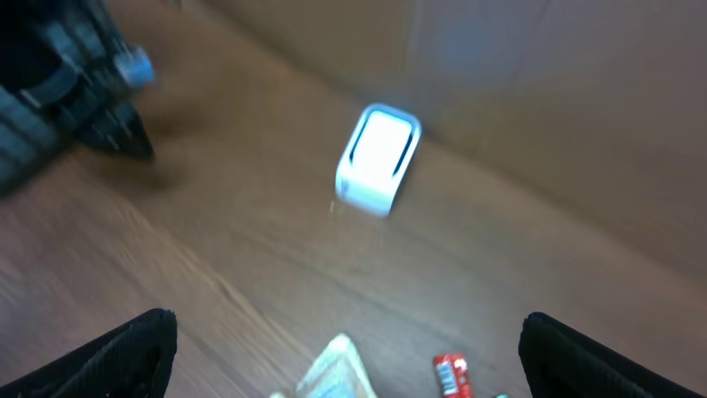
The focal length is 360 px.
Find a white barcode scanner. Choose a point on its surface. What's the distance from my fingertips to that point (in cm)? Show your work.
Where the fingertips would meet: at (349, 329), depth ≈ 9.5 cm
White barcode scanner: at (377, 156), depth ≈ 49.9 cm
Ahead = object depth − fingertip depth = 49.9 − 9.5 = 40.4 cm
Right of the fingertips ≈ 3.8 cm
Down from the fingertips ≈ -9.2 cm
Straight-line distance = √(ahead² + right² + down²) = √(40.4² + 3.8² + (-9.2)²) = 41.6 cm
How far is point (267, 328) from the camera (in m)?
0.463
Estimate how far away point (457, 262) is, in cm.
49.8
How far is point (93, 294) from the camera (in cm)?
49.0
